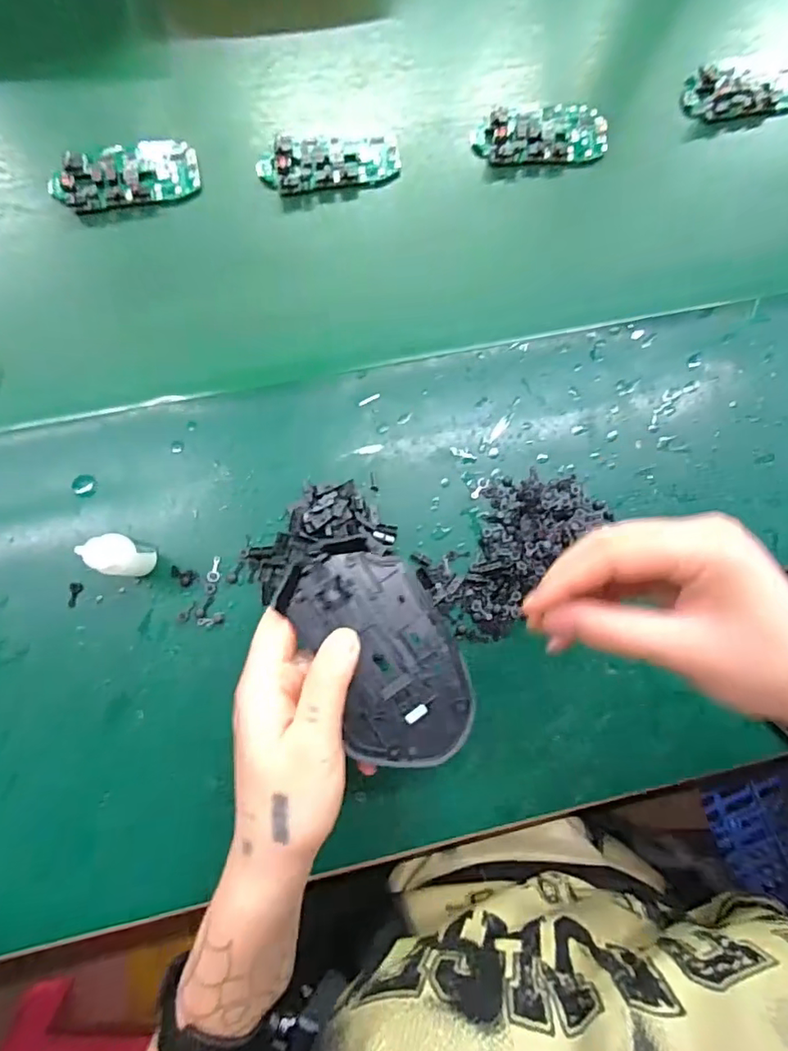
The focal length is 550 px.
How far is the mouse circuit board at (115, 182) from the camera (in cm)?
38.0
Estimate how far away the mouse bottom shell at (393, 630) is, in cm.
27.9
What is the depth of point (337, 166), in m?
0.380
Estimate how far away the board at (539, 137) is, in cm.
40.5
